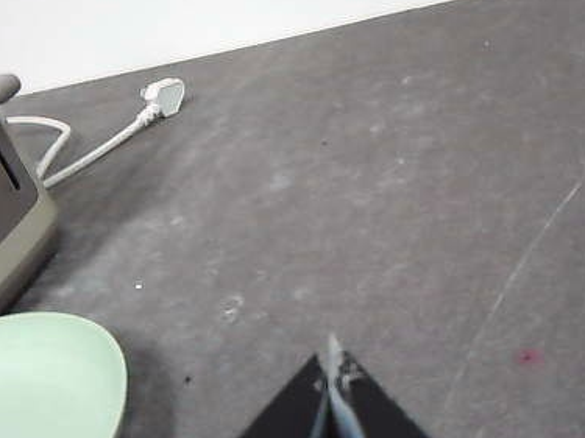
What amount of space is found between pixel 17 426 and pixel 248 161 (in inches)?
10.14

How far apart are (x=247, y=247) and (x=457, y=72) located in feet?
0.80

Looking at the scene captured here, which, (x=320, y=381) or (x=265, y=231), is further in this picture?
(x=265, y=231)

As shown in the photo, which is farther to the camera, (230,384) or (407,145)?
(407,145)

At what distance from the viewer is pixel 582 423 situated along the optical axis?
249 mm

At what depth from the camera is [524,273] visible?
1.074 feet

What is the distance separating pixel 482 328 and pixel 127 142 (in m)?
0.42

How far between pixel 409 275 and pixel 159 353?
0.440 feet

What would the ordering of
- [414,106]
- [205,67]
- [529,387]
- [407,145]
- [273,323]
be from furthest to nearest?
[205,67], [414,106], [407,145], [273,323], [529,387]

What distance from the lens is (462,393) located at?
27.8cm

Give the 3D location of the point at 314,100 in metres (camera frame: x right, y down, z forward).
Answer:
(0.019, -0.100, 0.594)

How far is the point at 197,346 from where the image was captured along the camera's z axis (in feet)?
1.18

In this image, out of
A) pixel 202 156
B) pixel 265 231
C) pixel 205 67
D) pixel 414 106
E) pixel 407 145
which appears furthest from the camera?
pixel 205 67

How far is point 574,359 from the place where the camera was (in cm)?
27.5

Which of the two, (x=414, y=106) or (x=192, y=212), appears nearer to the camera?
(x=192, y=212)

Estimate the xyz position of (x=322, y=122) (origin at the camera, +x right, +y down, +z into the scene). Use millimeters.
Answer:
(23, -76, 551)

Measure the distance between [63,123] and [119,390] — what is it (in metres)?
0.45

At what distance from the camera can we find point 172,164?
0.57 meters

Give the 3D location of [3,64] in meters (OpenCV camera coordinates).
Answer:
(-0.339, -0.182, 0.859)

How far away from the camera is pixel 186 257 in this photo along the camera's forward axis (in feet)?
1.44

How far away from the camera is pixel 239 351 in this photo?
1.134 ft

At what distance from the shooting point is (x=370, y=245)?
38.7 centimetres

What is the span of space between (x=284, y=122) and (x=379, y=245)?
0.717 ft
